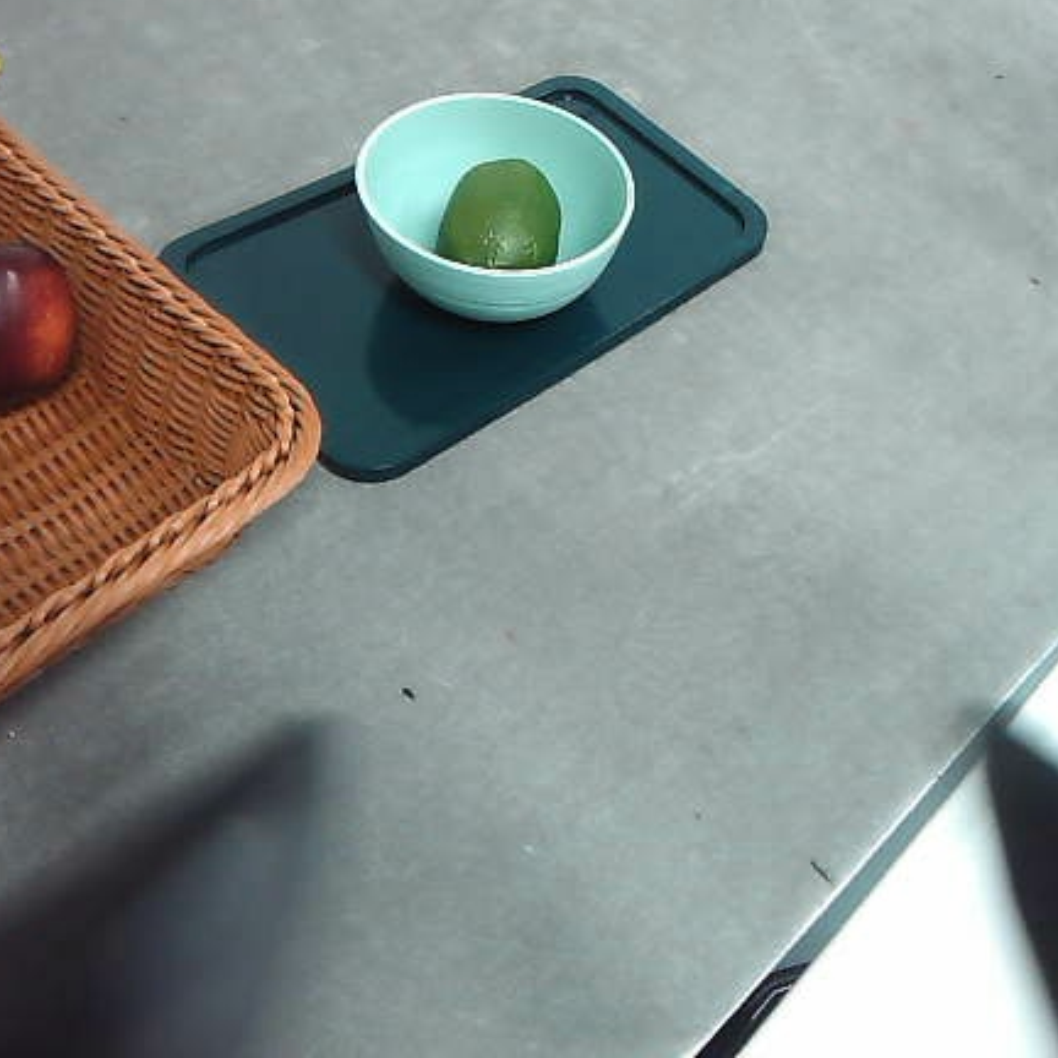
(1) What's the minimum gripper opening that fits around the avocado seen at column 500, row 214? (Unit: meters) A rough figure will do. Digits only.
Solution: 0.05
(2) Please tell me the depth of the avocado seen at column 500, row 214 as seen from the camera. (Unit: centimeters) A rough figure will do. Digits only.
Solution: 50
